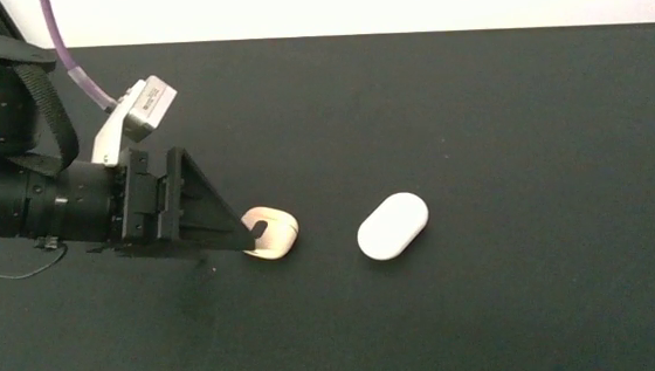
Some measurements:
> Tell me which of the spot at (14, 213) and the spot at (247, 354) is more distant from the lens.
the spot at (247, 354)
> Quick one: depth of the spot at (268, 138)?
21.5 inches
> distance camera the spot at (264, 5)
26.7 inches
> Could you figure out which of the spot at (602, 325) and the spot at (480, 245) is farther away?
the spot at (480, 245)
